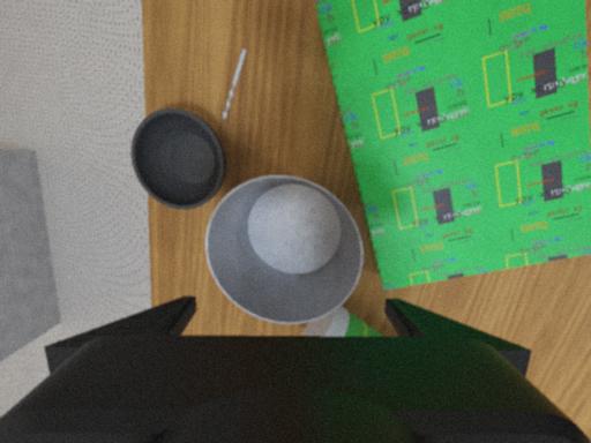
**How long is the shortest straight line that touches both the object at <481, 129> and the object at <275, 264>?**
1.4 cm

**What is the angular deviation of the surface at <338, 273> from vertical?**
14 deg

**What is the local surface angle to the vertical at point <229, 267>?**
12 deg

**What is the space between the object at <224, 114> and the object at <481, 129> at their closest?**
6.1 cm

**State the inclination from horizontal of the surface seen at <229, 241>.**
76 deg

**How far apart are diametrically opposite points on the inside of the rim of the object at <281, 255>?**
11.7 cm

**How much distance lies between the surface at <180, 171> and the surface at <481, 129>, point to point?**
24.8 cm

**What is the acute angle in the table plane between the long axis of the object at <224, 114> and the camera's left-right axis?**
67 deg

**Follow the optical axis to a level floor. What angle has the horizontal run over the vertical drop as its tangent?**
18 deg

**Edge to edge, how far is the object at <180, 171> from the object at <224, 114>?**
1.6 cm

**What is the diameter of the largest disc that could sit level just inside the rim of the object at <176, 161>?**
7.6 cm

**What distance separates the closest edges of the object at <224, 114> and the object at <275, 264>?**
6.8 cm

